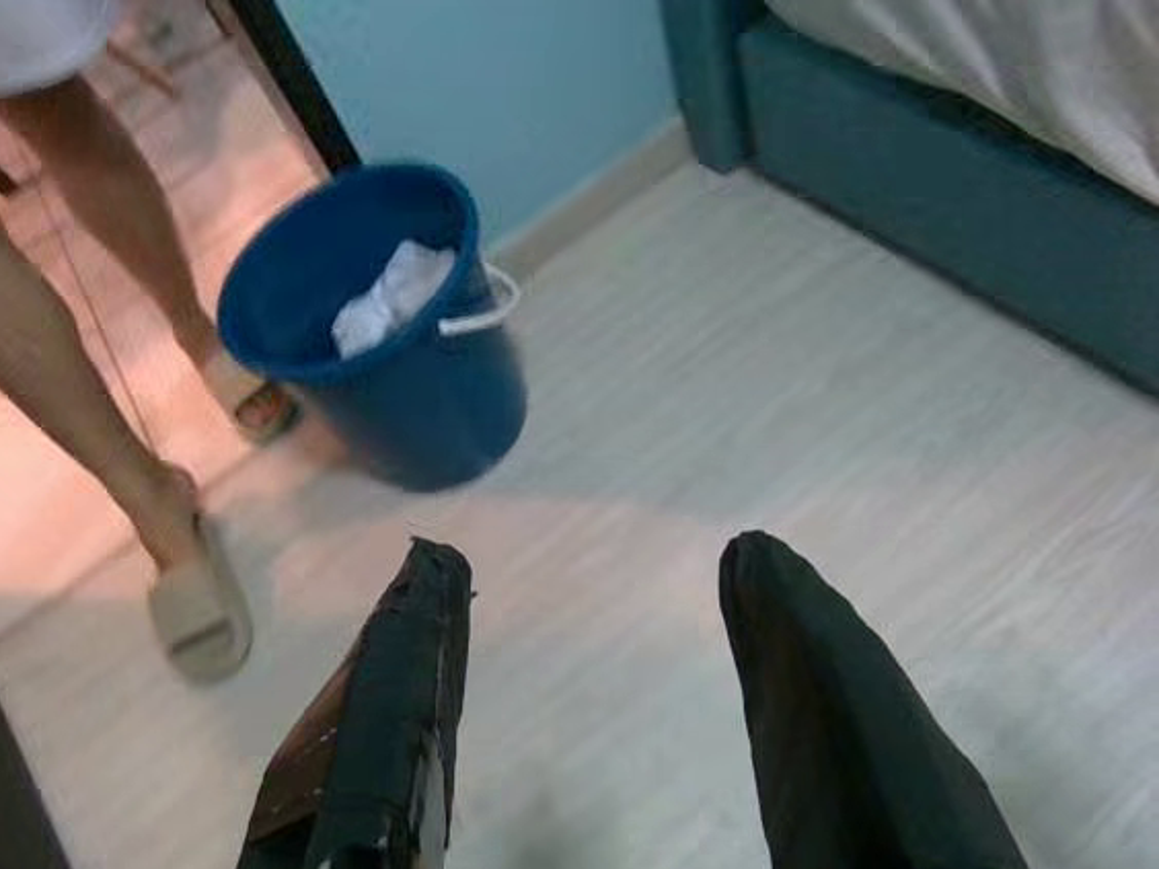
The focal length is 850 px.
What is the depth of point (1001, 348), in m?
0.855
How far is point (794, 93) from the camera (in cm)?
90.7
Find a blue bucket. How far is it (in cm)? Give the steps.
Pixel: (426, 409)
Edges: (282, 214), (522, 417)
Span in the image = √((522 - 282)² + (417 - 214)²) = 314 px
True span ≈ 34.3 cm
Distance = focal length · true span / span in the image = 850 · 34.3 / 314 = 92.9 cm
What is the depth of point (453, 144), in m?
0.961
